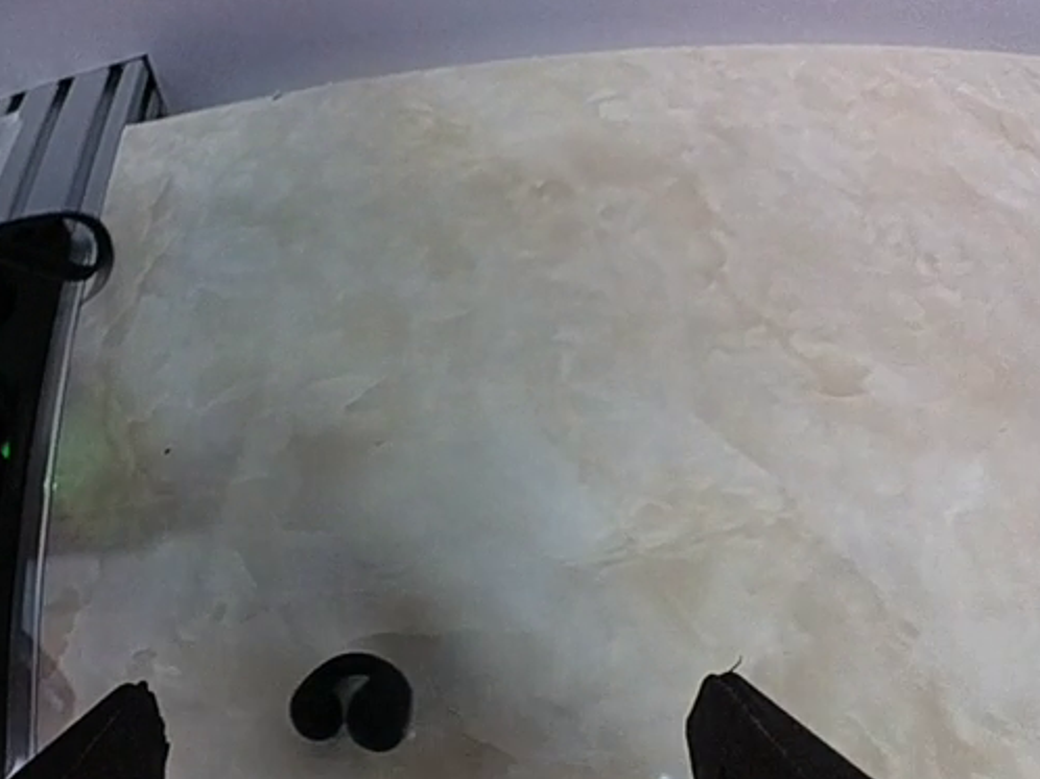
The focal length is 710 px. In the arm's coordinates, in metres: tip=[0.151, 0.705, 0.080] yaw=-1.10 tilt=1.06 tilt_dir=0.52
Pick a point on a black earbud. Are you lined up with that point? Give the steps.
Black earbud: at (376, 717)
Where the gripper would land if it went straight down: (450, 756)
Offset right in the picture ≈ -0.016 m
Offset up in the picture ≈ 0.009 m
Picture right, in the arm's axes = (cos(yaw), sin(yaw)) = (cos(-1.10), sin(-1.10)) = (0.454, -0.891)
Picture up, in the arm's axes = (-sin(yaw), cos(yaw)) = (0.891, 0.454)
Move = offset right · picture right + offset up · picture up = -0.016 · (0.454, -0.891) + 0.009 · (0.891, 0.454) = (0.001, 0.018) m
Goal = tip + move = (0.151, 0.705) + (0.001, 0.018) = (0.152, 0.723) m
Length of the move = √(0.001² + 0.018²) = 0.018 m
Lined up (within 0.02 m)? 0.018 < 0.02, so yes
